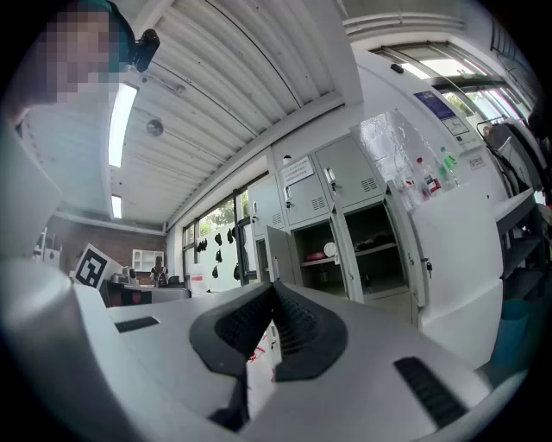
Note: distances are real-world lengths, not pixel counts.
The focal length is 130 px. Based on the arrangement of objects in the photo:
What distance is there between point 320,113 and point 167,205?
154.20 inches

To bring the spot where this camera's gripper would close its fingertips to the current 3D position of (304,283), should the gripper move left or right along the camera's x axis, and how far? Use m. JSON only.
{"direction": "right", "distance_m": 0.173}

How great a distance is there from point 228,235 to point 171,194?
178.3cm

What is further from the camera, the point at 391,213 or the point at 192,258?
the point at 192,258

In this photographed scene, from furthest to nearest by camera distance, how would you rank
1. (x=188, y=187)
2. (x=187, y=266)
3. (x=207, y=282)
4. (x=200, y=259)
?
(x=187, y=266)
(x=200, y=259)
(x=188, y=187)
(x=207, y=282)

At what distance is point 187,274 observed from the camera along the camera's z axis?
3116mm

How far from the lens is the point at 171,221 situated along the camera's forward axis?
11.564 feet

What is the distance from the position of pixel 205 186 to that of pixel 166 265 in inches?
135.81

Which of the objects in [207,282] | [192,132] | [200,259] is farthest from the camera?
[200,259]

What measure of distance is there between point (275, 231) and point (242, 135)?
1.672m

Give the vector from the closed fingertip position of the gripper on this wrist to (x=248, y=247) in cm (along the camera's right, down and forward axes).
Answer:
(-41.8, 40.0, 185.1)

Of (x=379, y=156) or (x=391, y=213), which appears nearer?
(x=391, y=213)

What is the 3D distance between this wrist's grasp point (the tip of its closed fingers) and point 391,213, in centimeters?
63.4

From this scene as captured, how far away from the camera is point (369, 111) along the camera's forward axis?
970mm

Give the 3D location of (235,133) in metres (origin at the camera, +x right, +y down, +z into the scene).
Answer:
(-0.568, -1.192, 1.596)

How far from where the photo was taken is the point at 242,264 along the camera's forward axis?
1921 millimetres

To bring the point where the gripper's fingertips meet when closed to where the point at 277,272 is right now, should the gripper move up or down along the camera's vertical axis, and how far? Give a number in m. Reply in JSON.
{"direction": "down", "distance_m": 0.191}

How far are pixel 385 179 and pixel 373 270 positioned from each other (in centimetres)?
63.9

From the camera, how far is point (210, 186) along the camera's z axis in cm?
227.9

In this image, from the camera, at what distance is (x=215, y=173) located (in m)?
2.199

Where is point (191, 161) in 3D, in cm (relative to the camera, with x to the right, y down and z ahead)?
(-142.2, -95.3, 183.9)

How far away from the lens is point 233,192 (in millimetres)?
2366

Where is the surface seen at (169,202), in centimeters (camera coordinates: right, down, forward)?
(-273.9, -40.1, 277.0)

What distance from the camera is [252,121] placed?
1.469 meters

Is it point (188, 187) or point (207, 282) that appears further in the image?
point (188, 187)

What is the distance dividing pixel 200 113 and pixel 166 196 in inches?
89.03

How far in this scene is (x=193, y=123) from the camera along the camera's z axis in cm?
126.8
